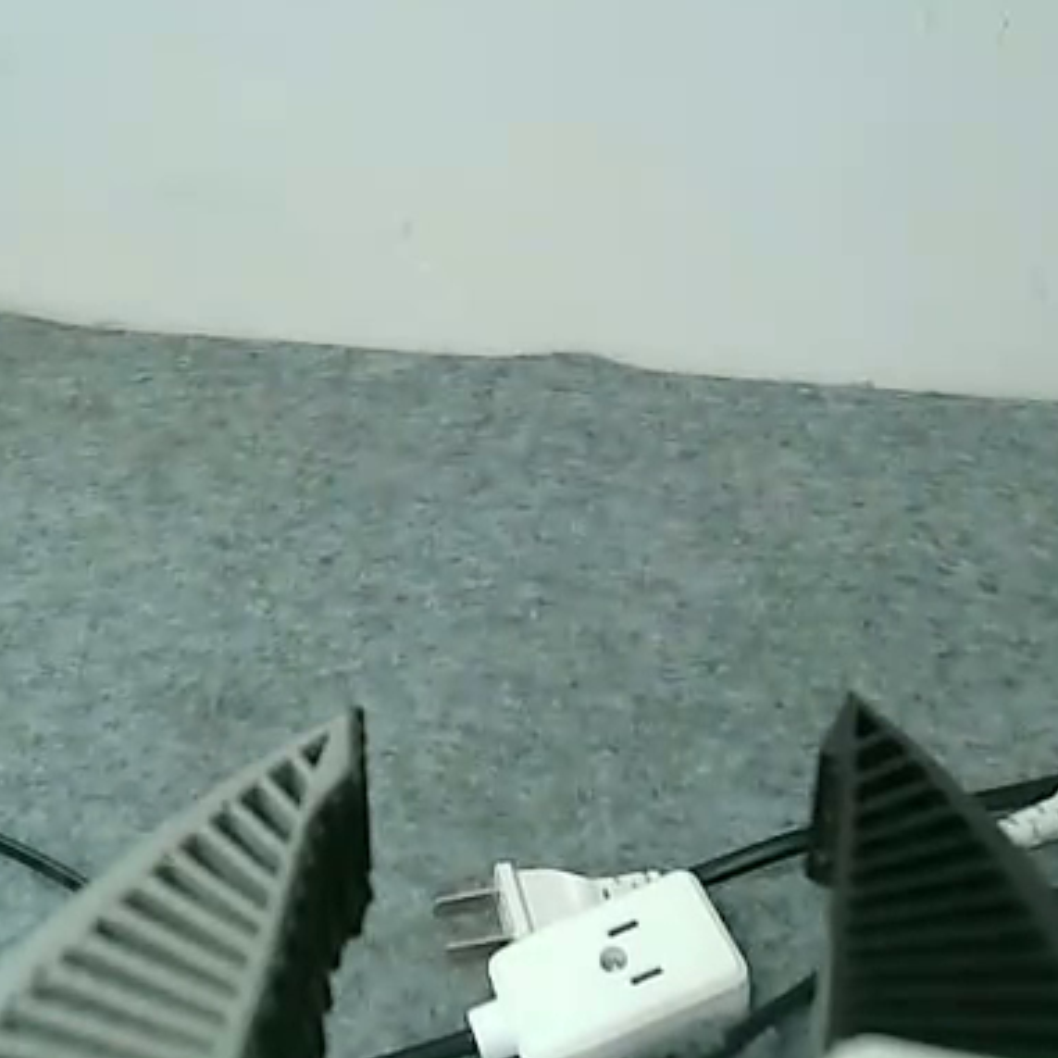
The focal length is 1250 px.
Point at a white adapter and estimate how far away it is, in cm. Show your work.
Position in the image: (623, 978)
Endpoints: (477, 1043), (730, 934)
Span in the image = √((730 − 477)² + (1043 − 934)²) = 275 px
Physical span ≈ 5.6 cm
Depth = focal length × physical span / span in the image = 1250 × 5.6 / 275 = 25.5 cm
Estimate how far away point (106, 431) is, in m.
0.46
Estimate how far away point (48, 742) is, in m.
0.34
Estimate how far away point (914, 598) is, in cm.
37.0
